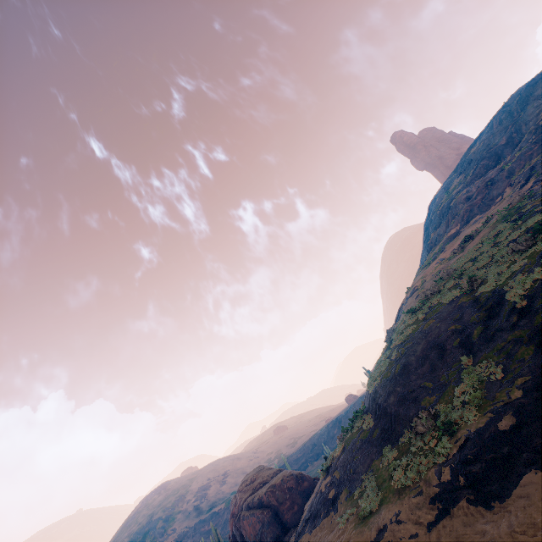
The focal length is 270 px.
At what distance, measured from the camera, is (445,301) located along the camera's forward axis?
1588cm

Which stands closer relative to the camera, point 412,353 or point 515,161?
point 412,353

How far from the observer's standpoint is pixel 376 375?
1678 centimetres

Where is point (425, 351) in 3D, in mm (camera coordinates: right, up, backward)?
(7922, -4145, -13891)

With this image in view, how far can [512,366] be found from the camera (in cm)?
937

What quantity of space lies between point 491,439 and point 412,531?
3509 mm

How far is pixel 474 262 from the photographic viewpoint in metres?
17.7

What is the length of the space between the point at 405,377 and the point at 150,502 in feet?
306

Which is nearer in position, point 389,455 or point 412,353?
point 389,455

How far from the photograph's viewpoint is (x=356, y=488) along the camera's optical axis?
12.4 metres

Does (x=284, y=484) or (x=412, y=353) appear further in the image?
(x=284, y=484)

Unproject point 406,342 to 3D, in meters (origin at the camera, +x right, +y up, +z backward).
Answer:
(7.83, -4.12, -15.62)

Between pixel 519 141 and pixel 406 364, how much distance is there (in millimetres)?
37297

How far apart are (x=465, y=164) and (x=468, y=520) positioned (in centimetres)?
5452

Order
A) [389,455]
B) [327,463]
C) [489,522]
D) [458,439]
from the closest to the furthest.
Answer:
[489,522], [458,439], [389,455], [327,463]

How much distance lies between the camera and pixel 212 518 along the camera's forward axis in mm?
54219

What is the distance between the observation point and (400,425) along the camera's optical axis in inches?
485

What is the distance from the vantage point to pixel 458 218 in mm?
34594

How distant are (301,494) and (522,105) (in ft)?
176

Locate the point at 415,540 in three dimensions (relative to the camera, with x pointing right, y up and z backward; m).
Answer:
(4.05, -7.57, -7.61)

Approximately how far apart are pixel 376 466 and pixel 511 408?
6.46 metres

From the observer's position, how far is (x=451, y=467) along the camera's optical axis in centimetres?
830

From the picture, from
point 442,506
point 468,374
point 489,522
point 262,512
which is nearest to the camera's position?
point 489,522
